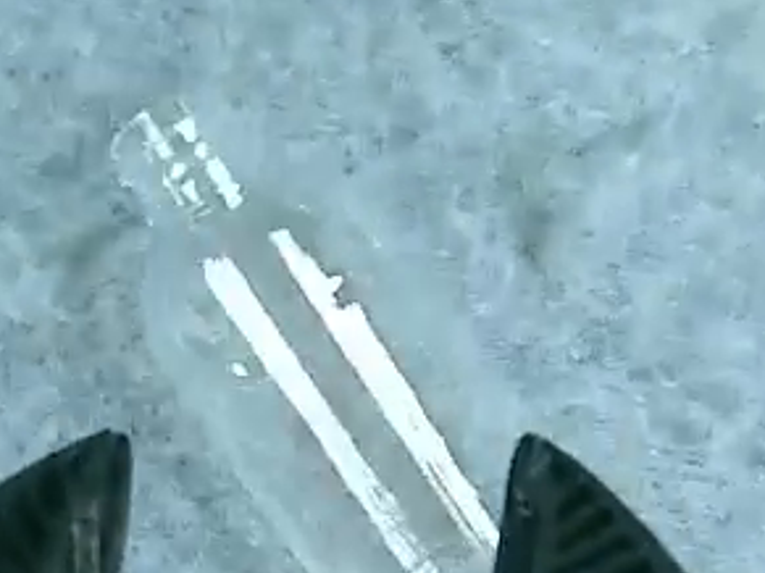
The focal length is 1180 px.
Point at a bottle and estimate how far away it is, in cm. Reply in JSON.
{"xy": [266, 345], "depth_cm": 20.4}
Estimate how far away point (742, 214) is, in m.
0.206
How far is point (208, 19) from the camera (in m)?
0.182
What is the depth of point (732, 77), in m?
0.197
